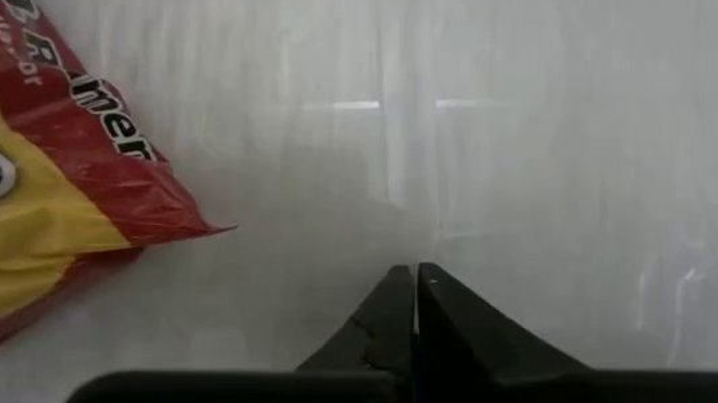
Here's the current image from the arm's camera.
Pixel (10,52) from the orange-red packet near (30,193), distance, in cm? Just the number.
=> 2.5
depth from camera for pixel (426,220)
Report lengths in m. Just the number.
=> 0.114
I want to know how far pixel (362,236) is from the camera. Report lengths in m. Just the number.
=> 0.112
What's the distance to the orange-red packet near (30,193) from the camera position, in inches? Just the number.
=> 2.7
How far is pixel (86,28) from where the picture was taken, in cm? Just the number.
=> 10.0
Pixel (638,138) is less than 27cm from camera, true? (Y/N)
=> Y.
